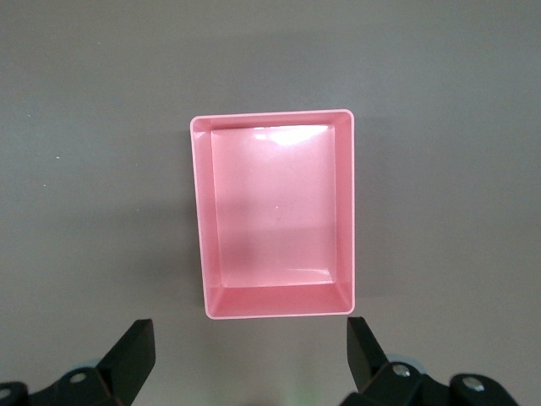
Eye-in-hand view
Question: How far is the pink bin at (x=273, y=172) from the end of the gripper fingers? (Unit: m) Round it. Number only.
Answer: 0.44

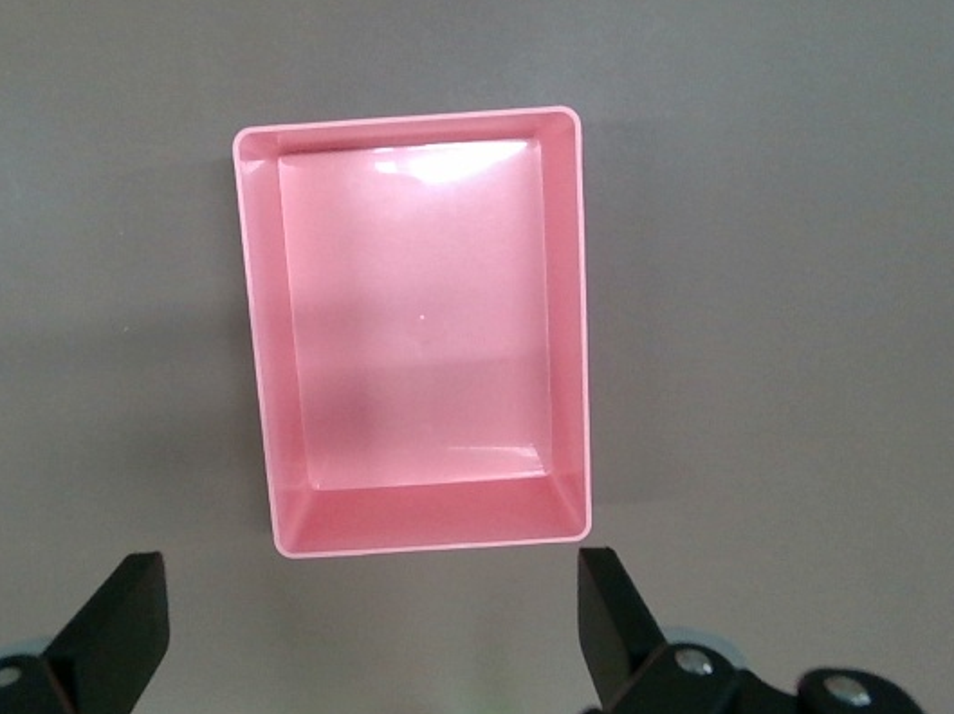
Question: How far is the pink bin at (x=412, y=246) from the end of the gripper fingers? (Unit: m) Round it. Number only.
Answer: 0.44

